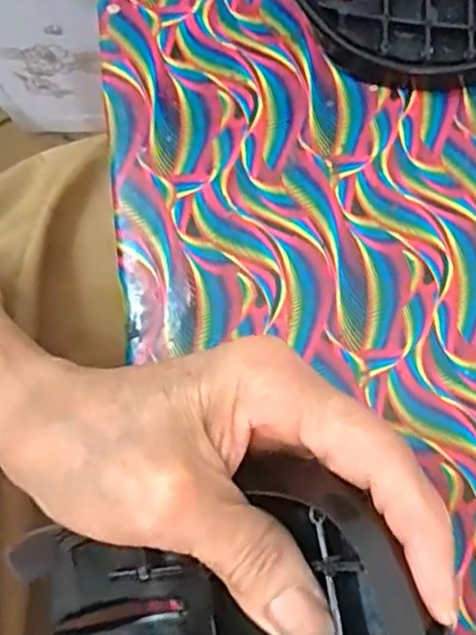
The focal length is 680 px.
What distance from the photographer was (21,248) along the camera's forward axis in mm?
445

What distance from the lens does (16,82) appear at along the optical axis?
0.992m

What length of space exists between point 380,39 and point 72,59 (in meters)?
0.690

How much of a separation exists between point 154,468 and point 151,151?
8.16 inches

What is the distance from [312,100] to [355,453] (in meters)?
0.222

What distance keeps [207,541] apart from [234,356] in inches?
1.98

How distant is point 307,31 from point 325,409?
0.250 metres

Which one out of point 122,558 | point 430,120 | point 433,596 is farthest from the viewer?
point 430,120

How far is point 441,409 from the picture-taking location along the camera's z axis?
11.83 inches

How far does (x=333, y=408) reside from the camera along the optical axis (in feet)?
0.615

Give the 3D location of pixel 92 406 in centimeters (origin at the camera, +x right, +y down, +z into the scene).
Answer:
(-4.0, 2.4, 20.0)

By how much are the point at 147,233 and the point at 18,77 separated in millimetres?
749

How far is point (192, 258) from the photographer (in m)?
0.331

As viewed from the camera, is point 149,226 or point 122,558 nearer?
point 122,558

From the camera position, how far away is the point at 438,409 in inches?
11.83

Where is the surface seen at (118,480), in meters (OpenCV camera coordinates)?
(-0.031, 0.043, 0.187)

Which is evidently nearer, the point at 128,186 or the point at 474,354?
the point at 474,354

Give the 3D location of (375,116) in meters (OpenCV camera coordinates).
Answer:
(0.072, -0.105, 0.341)

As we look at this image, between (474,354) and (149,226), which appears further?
(149,226)

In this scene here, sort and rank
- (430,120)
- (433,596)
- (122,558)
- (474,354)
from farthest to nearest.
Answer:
(430,120) → (474,354) → (122,558) → (433,596)

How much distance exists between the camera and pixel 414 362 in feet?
1.007

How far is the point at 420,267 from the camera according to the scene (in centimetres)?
31.8

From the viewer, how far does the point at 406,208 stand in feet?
1.069
